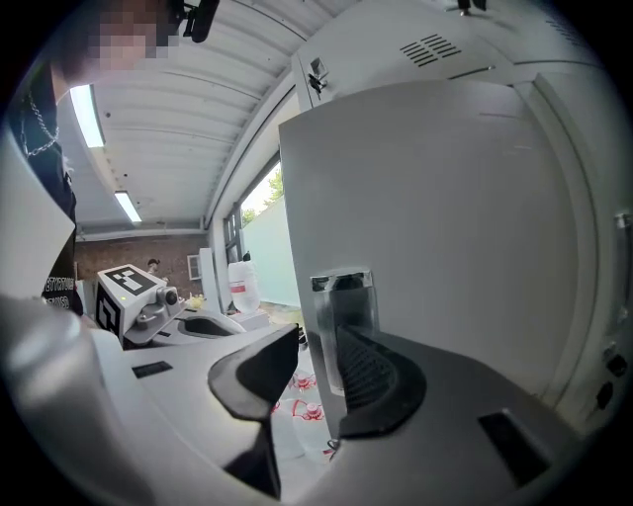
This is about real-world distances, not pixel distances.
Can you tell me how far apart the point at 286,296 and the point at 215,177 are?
2.379 m

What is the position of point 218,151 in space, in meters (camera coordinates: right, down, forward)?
(-1.393, -1.408, 1.636)

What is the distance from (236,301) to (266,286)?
2.801ft

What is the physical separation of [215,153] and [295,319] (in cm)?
253.2

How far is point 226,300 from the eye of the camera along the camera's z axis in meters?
3.097

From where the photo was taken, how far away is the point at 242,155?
1600 mm

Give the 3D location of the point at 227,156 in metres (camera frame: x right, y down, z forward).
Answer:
(-1.286, -1.372, 1.747)

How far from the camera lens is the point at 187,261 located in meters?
3.338

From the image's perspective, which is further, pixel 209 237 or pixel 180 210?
pixel 209 237

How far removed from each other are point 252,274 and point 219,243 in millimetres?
2561

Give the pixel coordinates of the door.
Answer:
(435, 217)

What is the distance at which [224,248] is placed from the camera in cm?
323.6

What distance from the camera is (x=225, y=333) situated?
0.146m

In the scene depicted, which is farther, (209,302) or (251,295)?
(209,302)

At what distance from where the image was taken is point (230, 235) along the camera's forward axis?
3260 millimetres

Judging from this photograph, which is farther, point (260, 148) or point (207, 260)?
point (207, 260)

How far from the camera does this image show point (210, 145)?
148.5 cm

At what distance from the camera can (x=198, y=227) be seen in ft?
11.673
